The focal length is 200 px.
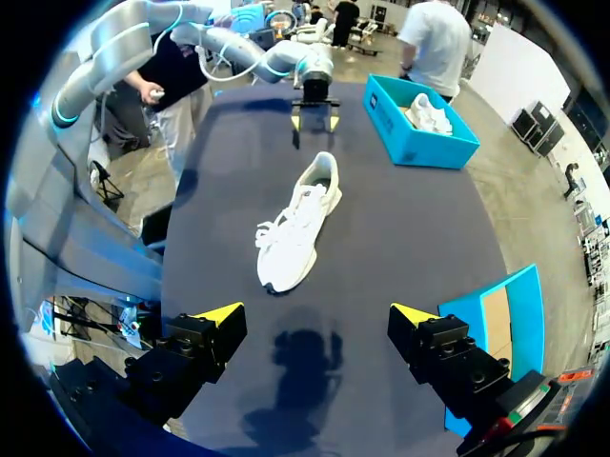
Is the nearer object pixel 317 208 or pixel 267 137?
pixel 317 208

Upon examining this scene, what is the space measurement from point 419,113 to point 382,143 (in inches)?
8.67

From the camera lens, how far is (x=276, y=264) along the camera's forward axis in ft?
1.162

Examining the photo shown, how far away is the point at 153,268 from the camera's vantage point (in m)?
0.623

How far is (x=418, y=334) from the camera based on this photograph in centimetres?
7.7

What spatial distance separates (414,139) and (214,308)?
24.67 inches

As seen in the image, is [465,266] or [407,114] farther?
[407,114]

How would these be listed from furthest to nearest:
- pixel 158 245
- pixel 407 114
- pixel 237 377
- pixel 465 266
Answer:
pixel 158 245
pixel 407 114
pixel 465 266
pixel 237 377

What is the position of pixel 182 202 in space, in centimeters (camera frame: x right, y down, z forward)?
(-37.3, -8.8, 45.6)

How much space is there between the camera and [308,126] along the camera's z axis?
590mm

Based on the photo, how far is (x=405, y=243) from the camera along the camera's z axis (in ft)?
1.457

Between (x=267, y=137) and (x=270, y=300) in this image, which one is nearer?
(x=270, y=300)

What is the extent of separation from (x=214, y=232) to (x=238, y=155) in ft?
0.815

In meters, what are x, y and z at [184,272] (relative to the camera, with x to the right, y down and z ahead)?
(-0.309, 0.089, 0.383)

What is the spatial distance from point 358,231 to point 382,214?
0.080 metres

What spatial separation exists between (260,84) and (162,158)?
1587 mm

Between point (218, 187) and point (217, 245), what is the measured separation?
167 millimetres

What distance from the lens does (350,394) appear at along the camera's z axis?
0.305m

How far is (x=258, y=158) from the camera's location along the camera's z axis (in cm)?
52.3

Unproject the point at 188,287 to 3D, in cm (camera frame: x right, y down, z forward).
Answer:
(-29.2, 11.9, 37.1)

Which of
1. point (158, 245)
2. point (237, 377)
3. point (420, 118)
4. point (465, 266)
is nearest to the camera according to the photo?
point (237, 377)

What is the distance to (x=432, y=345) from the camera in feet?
0.213

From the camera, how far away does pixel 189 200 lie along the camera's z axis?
1.503ft
